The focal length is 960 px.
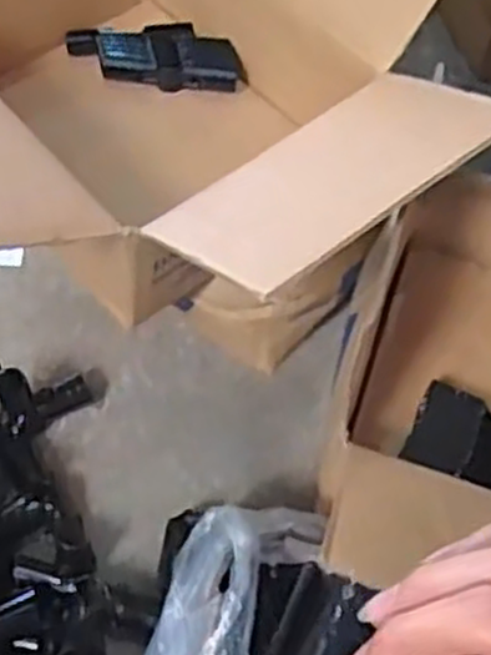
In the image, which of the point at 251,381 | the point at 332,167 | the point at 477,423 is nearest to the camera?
the point at 332,167

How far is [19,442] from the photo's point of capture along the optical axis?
0.845 metres

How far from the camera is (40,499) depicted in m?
0.812

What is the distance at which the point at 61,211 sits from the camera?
663 millimetres

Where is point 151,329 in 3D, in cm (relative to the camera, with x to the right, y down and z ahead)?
(-9.5, 0.3, 95.9)

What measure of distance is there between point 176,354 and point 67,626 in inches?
11.61

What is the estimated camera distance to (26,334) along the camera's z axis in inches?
36.97

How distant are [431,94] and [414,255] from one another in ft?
0.728

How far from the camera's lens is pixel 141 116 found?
96.4 centimetres

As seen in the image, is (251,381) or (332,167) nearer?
(332,167)

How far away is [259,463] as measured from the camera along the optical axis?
0.871 metres

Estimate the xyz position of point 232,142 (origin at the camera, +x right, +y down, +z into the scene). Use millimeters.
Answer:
(-15, -182, 964)

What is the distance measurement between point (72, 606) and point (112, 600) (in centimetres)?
3.3

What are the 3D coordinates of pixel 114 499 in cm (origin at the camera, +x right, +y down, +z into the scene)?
(-11.9, 15.6, 85.1)

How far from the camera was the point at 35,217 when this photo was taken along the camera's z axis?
0.641 metres

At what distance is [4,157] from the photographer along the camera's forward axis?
686mm

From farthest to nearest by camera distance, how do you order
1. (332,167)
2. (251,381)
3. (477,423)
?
(251,381)
(477,423)
(332,167)

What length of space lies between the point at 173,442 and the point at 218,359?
0.341 ft

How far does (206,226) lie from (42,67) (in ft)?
1.164

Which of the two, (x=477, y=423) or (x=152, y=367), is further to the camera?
(x=152, y=367)

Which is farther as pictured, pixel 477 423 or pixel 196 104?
pixel 196 104

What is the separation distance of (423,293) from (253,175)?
0.844 ft

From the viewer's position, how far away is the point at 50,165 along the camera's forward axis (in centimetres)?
71.1
